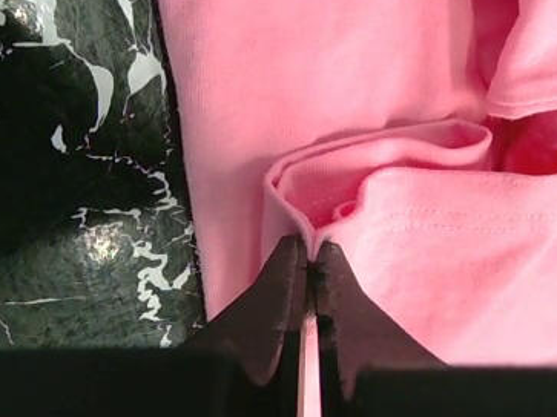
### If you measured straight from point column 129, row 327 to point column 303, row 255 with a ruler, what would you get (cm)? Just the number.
6.0

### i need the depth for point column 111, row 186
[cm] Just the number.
14.6

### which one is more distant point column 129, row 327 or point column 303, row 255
point column 129, row 327

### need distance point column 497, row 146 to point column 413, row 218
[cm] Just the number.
4.9

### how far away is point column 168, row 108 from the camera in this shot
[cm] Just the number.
14.6

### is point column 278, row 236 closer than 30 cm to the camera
yes

